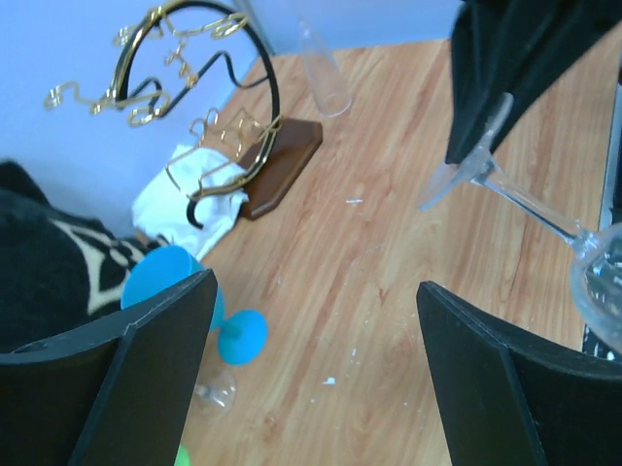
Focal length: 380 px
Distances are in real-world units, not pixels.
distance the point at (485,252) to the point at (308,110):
434 mm.
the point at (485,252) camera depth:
438 mm.
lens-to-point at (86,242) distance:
461 mm.
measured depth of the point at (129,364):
84 mm.
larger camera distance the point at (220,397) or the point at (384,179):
The point at (384,179).
